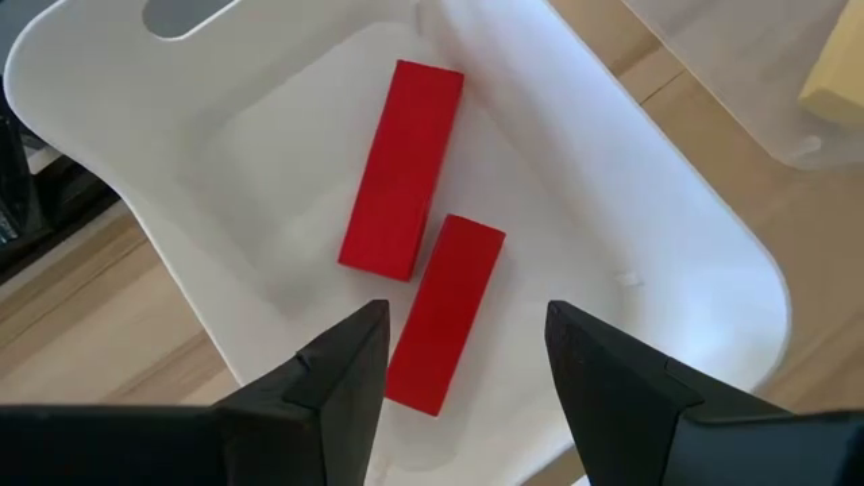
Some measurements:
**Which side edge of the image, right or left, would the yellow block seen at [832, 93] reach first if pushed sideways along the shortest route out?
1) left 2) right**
2

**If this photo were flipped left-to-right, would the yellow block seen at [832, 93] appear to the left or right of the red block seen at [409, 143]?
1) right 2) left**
2

